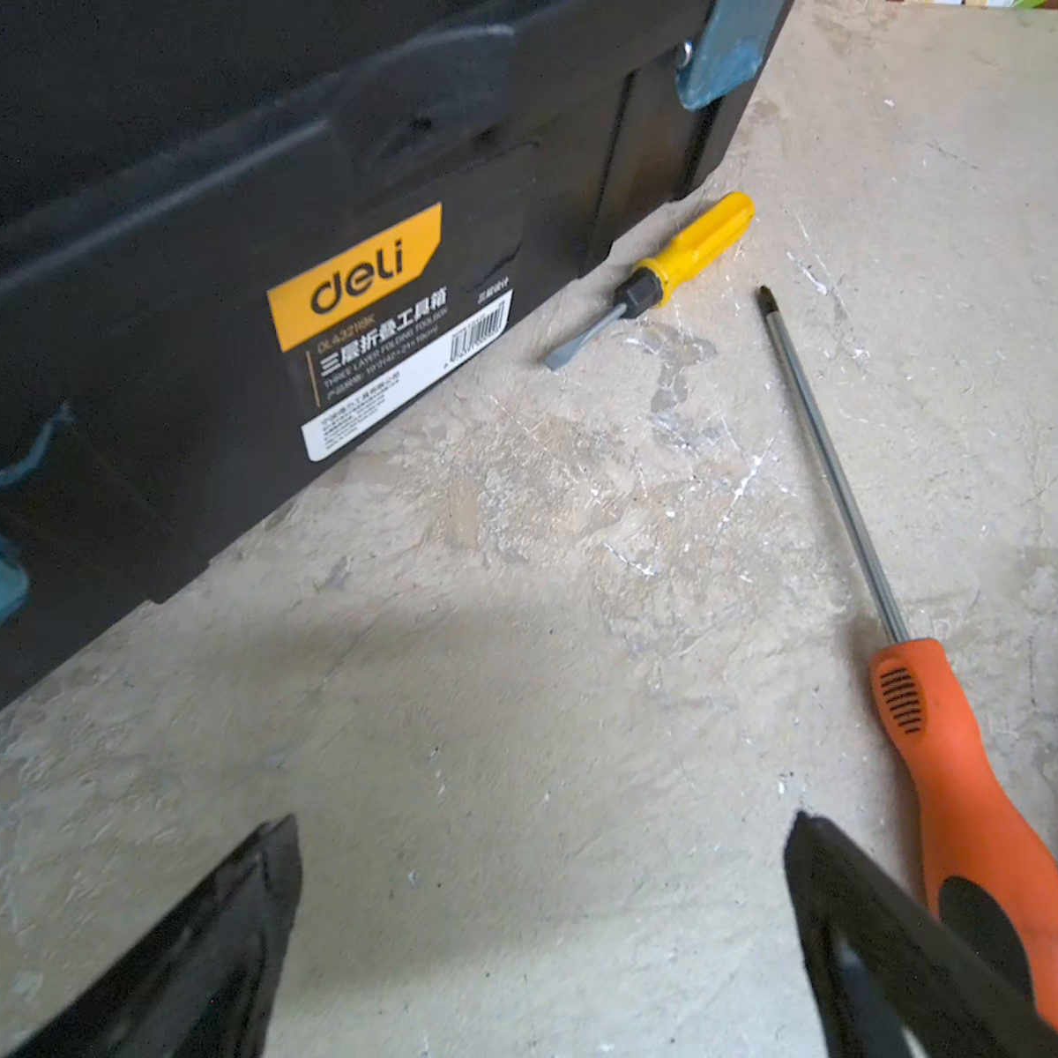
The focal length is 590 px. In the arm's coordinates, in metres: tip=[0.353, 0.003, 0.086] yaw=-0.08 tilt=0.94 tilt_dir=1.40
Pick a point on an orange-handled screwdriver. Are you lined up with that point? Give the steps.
Orange-handled screwdriver: pixel (968, 798)
Where the gripper would land if lowered vertically: (519, 849)
Offset right in the image ≈ 0.121 m
Offset up in the image ≈ 0.011 m
Image right, in the arm's axes = (cos(yaw), sin(yaw)) = (cos(-0.08), sin(-0.08)) = (0.997, -0.080)
Image up, in the arm's axes = (-sin(yaw), cos(yaw)) = (0.080, 0.997)
Move = offset right × image right + offset up × image up = 0.121 × (0.997, -0.080) + 0.011 × (0.080, 0.997) = (0.122, 0.001) m
Goal = tip + move = (0.353, 0.003) + (0.122, 0.001) = (0.475, 0.004) m
Distance to move = √(0.122² + 0.001²) = 0.122 m
Lined up (within 0.02 m)? 0.122 ≥ 0.02, so no
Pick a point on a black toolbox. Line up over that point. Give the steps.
Black toolbox: pixel (168, 274)
Where the gripper would land if lowered vertically: (519, 849)
Offset right in the image ≈ -0.067 m
Offset up in the image ≈ 0.079 m
Image right, in the arm's axes = (cos(yaw), sin(yaw)) = (cos(-0.08), sin(-0.08)) = (0.997, -0.080)
Image up, in the arm's axes = (-sin(yaw), cos(yaw)) = (0.080, 0.997)
Move = offset right × image right + offset up × image up = -0.067 × (0.997, -0.080) + 0.079 × (0.080, 0.997) = (-0.060, 0.084) m
Goal = tip + move = (0.353, 0.003) + (-0.060, 0.084) = (0.293, 0.087) m
Distance to move = √((-0.060)² + 0.084²) = 0.103 m
Lined up to begin with (within 0.02 m)? 0.103 ≥ 0.02, so no
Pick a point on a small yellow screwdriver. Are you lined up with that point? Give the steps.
Small yellow screwdriver: pixel (681, 256)
Where the gripper would land if lowered vertically: (519, 849)
Offset right in the image ≈ 0.060 m
Offset up in the image ≈ 0.199 m
Image right, in the arm's axes = (cos(yaw), sin(yaw)) = (cos(-0.08), sin(-0.08)) = (0.997, -0.080)
Image up, in the arm's axes = (-sin(yaw), cos(yaw)) = (0.080, 0.997)
Move = offset right × image right + offset up × image up = 0.060 × (0.997, -0.080) + 0.199 × (0.080, 0.997) = (0.076, 0.194) m
Goal = tip + move = (0.353, 0.003) + (0.076, 0.194) = (0.429, 0.197) m
Distance to move = √(0.076² + 0.194²) = 0.208 m
Lined up (within 0.02 m)? 0.208 ≥ 0.02, so no
